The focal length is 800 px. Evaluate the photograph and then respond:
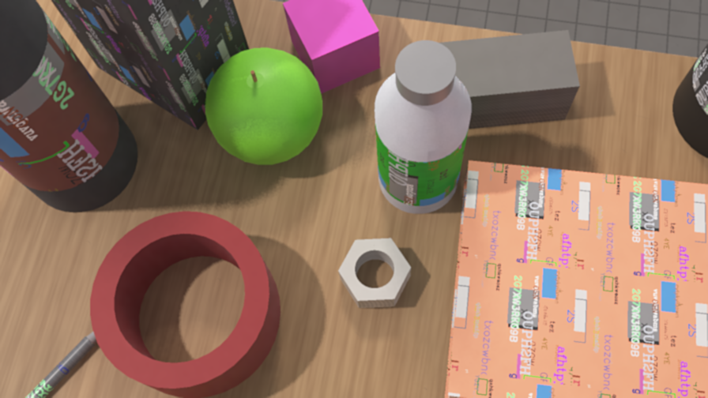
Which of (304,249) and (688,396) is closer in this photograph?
(688,396)

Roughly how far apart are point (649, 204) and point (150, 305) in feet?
1.034

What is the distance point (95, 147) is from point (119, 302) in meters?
0.094

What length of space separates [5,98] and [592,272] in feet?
1.092

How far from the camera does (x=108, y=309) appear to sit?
1.502ft

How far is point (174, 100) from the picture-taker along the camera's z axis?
1.699ft

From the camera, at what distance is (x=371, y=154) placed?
21.10 inches

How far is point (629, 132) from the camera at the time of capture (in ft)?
1.746

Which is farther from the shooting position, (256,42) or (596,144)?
(256,42)

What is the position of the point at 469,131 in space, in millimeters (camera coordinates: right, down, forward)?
(78, -46, 538)

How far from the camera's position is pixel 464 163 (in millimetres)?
530

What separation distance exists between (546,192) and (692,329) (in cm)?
11.3

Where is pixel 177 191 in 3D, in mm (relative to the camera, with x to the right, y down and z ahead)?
(-118, -5, 534)

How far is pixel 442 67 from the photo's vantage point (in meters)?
0.393

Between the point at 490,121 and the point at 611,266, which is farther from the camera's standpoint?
the point at 490,121

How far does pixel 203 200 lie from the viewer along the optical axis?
530 millimetres

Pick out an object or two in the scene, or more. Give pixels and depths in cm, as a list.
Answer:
- block (333,39): 51.3 cm
- bottle (421,129): 41.5 cm

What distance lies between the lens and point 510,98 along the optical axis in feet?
1.644
